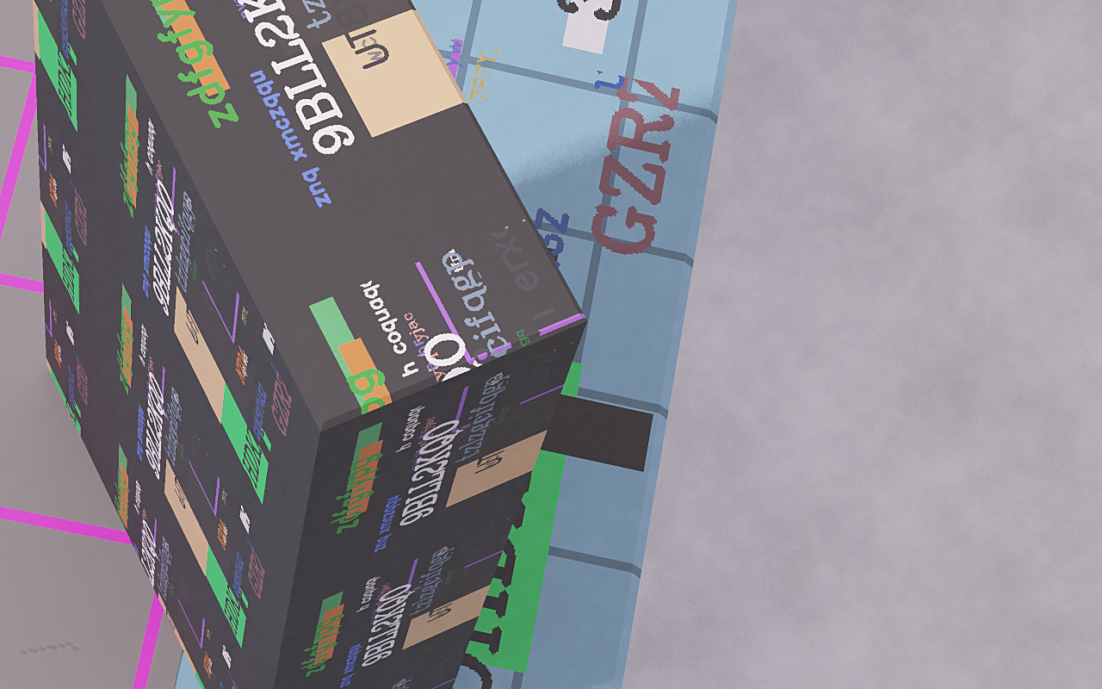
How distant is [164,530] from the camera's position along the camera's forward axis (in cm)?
48.3

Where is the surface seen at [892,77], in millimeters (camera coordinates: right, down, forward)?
(155, -122, 1319)

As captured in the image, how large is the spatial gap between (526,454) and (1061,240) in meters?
0.925

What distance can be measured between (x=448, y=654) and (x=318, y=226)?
135 mm

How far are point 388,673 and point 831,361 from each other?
2.616ft

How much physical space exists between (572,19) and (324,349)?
0.233 metres

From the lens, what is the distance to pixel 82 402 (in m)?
0.510

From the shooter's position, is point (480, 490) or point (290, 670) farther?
point (290, 670)

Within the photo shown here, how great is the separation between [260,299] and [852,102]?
97.2 cm

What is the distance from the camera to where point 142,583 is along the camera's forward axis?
518 mm

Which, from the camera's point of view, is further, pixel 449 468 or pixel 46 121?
pixel 46 121

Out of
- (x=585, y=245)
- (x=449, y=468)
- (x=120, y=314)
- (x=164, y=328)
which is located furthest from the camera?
(x=585, y=245)

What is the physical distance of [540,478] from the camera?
1.763 ft

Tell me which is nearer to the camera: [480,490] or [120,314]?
[480,490]

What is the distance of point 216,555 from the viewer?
0.448m

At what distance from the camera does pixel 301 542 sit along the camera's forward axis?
38.9 cm

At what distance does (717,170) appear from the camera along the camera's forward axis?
50.64 inches

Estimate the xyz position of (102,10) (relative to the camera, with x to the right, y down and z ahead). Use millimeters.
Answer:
(-58, -43, 375)

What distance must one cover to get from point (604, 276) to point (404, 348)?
200 mm

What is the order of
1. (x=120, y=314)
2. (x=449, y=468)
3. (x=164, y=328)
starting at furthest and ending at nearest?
(x=120, y=314)
(x=164, y=328)
(x=449, y=468)

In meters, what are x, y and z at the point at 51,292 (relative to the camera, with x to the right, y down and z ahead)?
(-0.086, -0.009, 0.496)

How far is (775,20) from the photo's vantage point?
1.323 meters

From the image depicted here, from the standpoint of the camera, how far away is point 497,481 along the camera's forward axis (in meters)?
0.407
